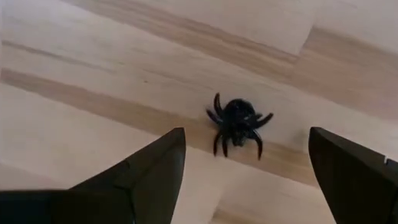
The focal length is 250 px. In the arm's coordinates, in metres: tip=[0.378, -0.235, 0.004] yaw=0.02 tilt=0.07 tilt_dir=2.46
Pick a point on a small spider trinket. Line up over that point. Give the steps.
Small spider trinket: at (237, 125)
Where the gripper would land: (250, 131)
Error right in the image ~ -0.006 m
Error up in the image ~ 0.003 m
Image right, in the arm's axes = (cos(yaw), sin(yaw)) = (cos(0.02), sin(0.02)) = (1.000, 0.020)
Image up, in the arm's axes = (-sin(yaw), cos(yaw)) = (-0.020, 1.000)
Move = error right * image right + error up * image up = -0.006 * (1.000, 0.020) + 0.003 * (-0.020, 1.000) = (-0.006, 0.003) m
Goal = tip + move = (0.378, -0.235) + (-0.006, 0.003) = (0.372, -0.232) m
Distance to move = sqrt((-0.006)**2 + 0.003**2) = 0.007 m
Lined up before the move (within 0.02 m)? 0.007 < 0.02, so yes
